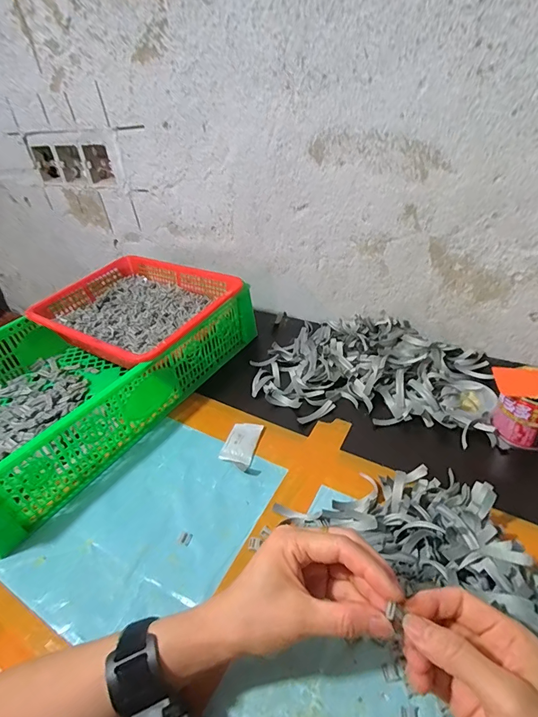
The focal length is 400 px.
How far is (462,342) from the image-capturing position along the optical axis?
0.600 metres

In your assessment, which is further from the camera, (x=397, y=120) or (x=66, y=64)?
(x=66, y=64)

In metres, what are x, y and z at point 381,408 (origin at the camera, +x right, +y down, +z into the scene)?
(0.149, 0.066, 0.523)

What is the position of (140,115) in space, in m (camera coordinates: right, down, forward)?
(-0.222, -0.419, 0.681)

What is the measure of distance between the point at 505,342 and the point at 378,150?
12.70 inches

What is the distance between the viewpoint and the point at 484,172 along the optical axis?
46.9 centimetres

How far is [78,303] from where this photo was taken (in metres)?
0.692

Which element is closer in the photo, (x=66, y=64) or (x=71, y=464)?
(x=71, y=464)

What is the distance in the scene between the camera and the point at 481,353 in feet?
1.942

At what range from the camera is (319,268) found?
2.169 feet

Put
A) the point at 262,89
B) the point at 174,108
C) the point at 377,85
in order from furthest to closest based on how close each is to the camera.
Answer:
the point at 174,108, the point at 262,89, the point at 377,85

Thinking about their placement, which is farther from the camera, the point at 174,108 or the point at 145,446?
the point at 174,108

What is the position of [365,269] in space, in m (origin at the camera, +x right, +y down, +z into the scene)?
(0.151, -0.139, 0.617)

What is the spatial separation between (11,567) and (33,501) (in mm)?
64

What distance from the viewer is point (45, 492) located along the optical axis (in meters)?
0.443

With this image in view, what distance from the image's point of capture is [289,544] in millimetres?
276

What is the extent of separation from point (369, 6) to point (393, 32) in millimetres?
39

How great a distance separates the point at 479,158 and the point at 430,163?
0.183 ft

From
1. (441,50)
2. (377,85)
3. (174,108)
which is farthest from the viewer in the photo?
(174,108)

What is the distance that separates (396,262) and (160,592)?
1.679 ft

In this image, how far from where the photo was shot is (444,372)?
0.539 meters

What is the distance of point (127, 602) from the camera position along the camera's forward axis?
362 millimetres

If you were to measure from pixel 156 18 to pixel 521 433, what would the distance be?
0.729 metres
